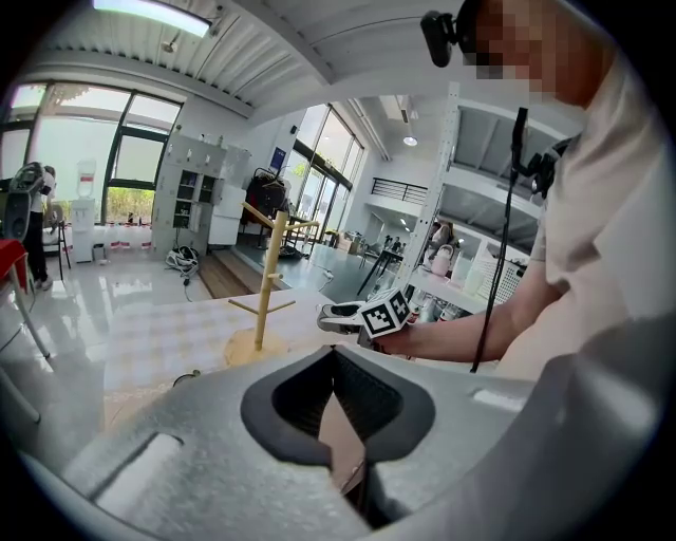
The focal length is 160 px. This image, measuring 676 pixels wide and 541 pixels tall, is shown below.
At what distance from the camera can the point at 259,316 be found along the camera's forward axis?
325 millimetres

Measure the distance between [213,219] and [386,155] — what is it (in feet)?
21.704

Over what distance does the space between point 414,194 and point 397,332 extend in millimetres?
6385

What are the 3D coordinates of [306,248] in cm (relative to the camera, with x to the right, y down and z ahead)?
(-71.9, -49.5, 401.7)

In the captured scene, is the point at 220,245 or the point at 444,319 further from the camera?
the point at 220,245

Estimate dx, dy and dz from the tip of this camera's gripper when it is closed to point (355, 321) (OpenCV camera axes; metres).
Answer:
(0.035, 0.060, 0.215)

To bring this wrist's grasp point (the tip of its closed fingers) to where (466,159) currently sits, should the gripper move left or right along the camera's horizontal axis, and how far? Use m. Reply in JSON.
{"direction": "right", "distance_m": 0.885}

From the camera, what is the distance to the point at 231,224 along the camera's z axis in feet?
7.972

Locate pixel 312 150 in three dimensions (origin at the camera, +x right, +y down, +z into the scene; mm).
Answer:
(-655, -3378, 3955)

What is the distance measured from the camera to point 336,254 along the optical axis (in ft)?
15.205

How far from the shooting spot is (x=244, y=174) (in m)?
2.335

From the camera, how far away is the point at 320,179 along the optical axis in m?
4.736

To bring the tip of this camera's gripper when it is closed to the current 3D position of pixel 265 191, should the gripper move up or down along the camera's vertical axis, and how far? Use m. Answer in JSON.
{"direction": "up", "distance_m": 1.456}

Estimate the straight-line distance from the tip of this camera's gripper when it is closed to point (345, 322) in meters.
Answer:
0.241

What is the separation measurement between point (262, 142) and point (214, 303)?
11.899 feet

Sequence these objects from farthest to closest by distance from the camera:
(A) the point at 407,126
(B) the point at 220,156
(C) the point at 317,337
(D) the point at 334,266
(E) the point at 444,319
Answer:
1. (A) the point at 407,126
2. (D) the point at 334,266
3. (B) the point at 220,156
4. (E) the point at 444,319
5. (C) the point at 317,337

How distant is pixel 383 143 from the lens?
5.227m

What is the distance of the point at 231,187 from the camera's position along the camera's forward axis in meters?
2.139

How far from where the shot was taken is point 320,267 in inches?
115.31

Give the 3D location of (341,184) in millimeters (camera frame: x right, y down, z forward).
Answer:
(247, -3116, 5527)

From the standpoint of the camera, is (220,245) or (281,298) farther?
(220,245)

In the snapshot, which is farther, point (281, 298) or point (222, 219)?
point (222, 219)

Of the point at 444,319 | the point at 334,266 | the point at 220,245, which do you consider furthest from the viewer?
the point at 334,266

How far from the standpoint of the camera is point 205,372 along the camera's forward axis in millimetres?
244

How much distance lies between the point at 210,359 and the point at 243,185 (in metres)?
3.427

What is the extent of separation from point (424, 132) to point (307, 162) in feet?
14.111

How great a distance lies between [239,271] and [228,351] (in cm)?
195.9
